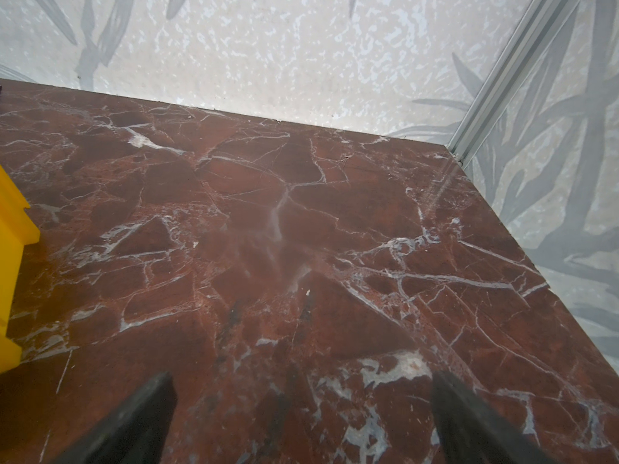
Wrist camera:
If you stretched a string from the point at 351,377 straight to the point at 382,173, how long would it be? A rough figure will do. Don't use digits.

Two hundred fifty-one millimetres.

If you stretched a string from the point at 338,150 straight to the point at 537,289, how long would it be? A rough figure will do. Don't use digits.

Two hundred sixty-six millimetres.

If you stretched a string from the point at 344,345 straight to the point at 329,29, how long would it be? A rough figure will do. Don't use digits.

Three hundred ninety-one millimetres.

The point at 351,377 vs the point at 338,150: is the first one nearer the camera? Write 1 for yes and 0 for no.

1

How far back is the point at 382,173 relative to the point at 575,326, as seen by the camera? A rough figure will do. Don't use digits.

One hundred fourteen millimetres.

